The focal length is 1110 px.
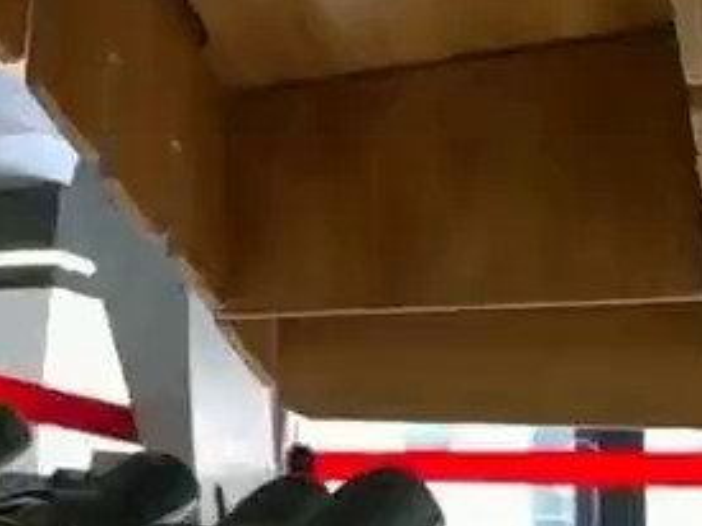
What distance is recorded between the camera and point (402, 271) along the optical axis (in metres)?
0.223

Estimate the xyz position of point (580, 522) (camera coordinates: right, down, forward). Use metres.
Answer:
(0.674, 0.788, 3.577)

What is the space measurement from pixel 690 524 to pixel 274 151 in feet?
11.560

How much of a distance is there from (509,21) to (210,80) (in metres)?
0.064

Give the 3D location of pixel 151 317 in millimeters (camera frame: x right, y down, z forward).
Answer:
(-253, 69, 1375)

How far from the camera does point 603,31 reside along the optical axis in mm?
218

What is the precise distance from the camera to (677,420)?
22.5cm

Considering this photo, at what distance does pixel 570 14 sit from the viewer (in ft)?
0.707

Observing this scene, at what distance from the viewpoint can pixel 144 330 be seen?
1.376 metres

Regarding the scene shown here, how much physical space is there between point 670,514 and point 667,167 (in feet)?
11.603

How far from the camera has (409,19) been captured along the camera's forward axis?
22.1cm

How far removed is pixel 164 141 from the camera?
0.719 ft

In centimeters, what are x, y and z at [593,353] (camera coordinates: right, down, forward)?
(4.6, 1.8, 23.2)

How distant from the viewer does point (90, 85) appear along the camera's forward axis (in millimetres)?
196

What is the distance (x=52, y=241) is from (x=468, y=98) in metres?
3.340

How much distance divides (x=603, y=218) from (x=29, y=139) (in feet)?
9.783

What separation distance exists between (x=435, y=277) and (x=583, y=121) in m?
0.040

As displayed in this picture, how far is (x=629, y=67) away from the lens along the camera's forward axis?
21.7cm
